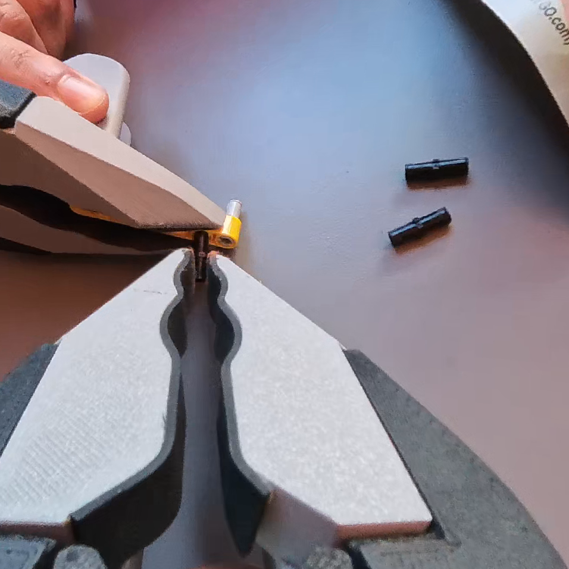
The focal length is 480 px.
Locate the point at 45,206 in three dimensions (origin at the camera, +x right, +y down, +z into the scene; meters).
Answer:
(-0.082, -0.026, 0.151)

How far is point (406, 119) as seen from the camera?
6.19 inches

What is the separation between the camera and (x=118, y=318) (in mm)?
99

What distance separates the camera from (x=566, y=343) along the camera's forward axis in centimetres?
12.9

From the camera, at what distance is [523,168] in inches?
5.66

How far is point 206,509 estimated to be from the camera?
0.139 m

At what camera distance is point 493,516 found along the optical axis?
71 millimetres

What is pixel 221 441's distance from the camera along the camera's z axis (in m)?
0.082

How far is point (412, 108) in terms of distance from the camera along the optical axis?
158 millimetres

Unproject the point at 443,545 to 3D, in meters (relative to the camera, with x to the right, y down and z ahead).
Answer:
(0.020, 0.034, 0.065)

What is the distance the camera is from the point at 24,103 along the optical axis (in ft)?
0.401
